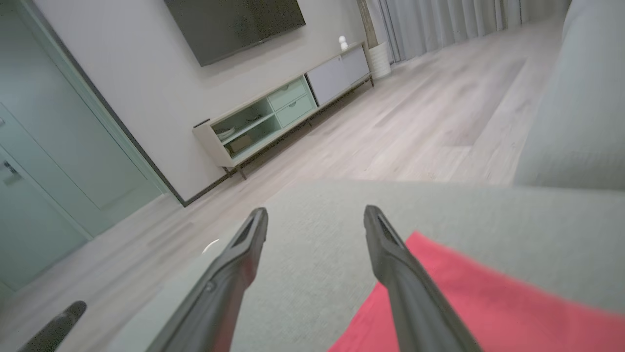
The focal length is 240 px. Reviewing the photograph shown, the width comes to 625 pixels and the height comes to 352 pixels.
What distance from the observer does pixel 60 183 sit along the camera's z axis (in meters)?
2.16

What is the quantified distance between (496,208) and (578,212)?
6.4 cm

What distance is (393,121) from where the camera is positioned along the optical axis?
163.7cm

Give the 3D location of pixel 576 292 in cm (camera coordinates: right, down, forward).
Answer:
(17.9, 6.5, 15.4)

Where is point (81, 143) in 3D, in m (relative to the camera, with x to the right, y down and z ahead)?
(-2.210, -0.493, 2.214)

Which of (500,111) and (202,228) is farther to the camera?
(202,228)

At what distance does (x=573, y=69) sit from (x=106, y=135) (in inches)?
126.38

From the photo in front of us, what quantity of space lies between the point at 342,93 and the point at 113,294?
243.9 cm

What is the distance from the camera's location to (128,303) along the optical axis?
1168 mm

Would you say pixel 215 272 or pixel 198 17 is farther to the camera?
pixel 198 17

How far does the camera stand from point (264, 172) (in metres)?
1.91

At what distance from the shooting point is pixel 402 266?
75mm

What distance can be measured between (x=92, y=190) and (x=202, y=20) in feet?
6.35

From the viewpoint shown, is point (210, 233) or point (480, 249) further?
point (210, 233)

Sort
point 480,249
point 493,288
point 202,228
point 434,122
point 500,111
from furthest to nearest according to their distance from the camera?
point 202,228 → point 434,122 → point 500,111 → point 480,249 → point 493,288

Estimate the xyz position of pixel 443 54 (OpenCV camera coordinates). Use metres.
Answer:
(1.479, -1.607, 2.683)

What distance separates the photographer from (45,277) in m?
2.26

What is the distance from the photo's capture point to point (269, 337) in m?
0.23

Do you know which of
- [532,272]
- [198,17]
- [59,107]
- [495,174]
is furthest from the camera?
[59,107]

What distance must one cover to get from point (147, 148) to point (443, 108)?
2.06 meters

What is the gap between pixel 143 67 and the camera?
1690 mm

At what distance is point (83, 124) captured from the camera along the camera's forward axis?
7.223ft

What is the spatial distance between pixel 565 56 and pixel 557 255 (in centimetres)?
67.9
